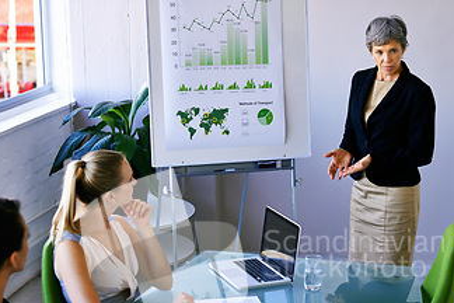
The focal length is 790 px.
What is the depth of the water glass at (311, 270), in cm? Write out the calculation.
Edges: (313, 254), (313, 291)
Actual span ~ 13.9 cm
Apparent span = 291 - 254 = 37 px
Distance = focal length * actual span / apparent span = 790 * 13.9 / 37 = 296.8 cm
